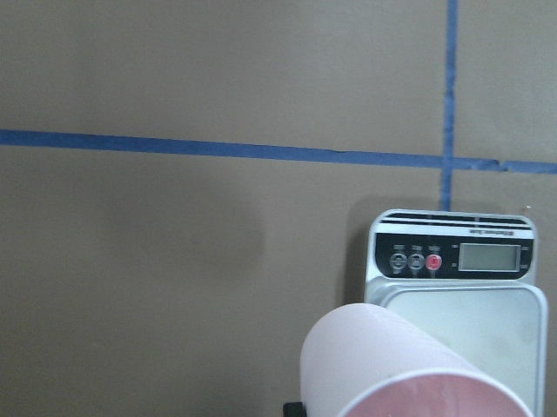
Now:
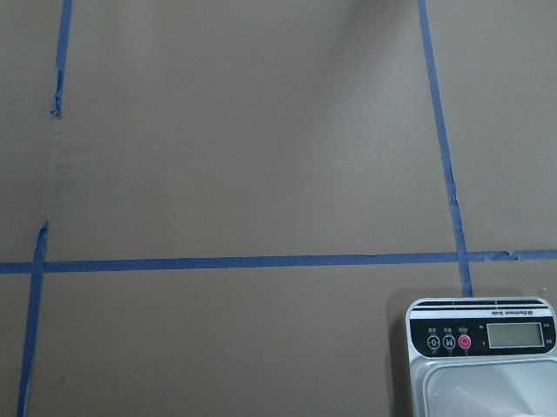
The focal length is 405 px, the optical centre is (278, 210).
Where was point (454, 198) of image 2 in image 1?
[451, 88]
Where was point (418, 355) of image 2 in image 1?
[378, 275]
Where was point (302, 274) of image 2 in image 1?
[249, 169]
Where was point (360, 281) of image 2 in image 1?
[322, 182]
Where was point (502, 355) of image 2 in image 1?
[470, 279]
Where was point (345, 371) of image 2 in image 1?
[291, 287]
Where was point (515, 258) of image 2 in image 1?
[504, 169]
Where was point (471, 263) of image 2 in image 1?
[455, 171]
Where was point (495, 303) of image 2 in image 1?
[476, 220]
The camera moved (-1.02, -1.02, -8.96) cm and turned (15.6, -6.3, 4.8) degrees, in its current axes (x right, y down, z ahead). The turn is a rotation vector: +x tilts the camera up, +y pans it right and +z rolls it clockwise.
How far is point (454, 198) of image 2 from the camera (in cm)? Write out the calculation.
Same point in image 1: (451, 88)
Lens distortion: small
Without the rotation = (451, 88) rotated by (-15.6, 6.3, -4.8) degrees = (490, 183)
Shift in x = 490 - 454 = 36 px
Pixels from centre = 490 - 278 = 212 px
Depth = (focal length * move right - pixels from centre * move ahead) / shift = (405 * (-1.02) - 212 * (-8.96)) / 36 = (-413.1 - (-1899.52)) / 36 = 1486.42 / 36 = 41.3 cm
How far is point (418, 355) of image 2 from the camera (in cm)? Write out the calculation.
Same point in image 1: (378, 275)
Lens distortion: small
Without the rotation = (378, 275) rotated by (-15.6, 6.3, -4.8) degrees = (449, 389)
Shift in y = 389 - 355 = 34 px
Pixels from centre = 389 - 210 = 179 px
Depth = (focal length * move down - pixels from centre * move ahead) / shift = (405 * (-1.02) - 179 * (-8.96)) / 34 = (-413.1 - (-1603.84)) / 34 = 1190.74 / 34 = 35.0 cm
